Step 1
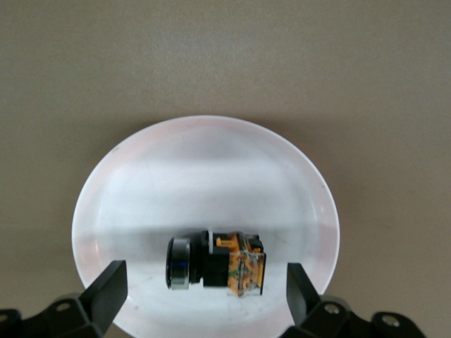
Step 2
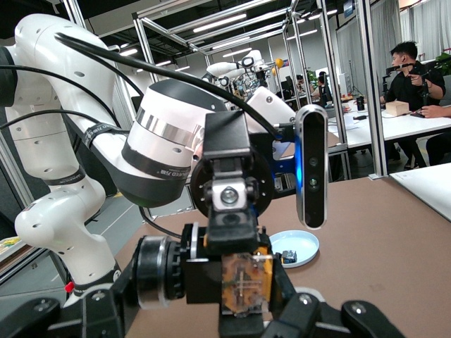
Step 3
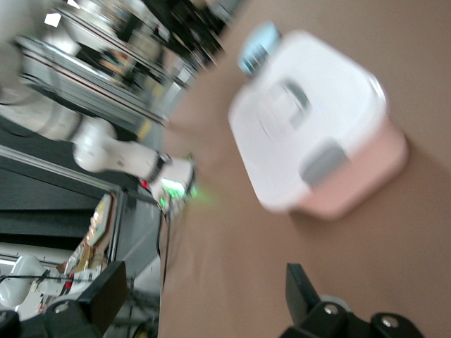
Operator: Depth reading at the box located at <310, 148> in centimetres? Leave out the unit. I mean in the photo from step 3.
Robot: 38.9
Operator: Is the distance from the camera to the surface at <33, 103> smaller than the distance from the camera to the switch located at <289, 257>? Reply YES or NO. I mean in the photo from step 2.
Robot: YES
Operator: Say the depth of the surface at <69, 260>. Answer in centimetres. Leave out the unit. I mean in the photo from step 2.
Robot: 68.5
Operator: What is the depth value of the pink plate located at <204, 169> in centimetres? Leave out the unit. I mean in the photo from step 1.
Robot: 19.2
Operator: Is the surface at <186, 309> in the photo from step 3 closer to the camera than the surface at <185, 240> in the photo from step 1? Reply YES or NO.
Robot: NO
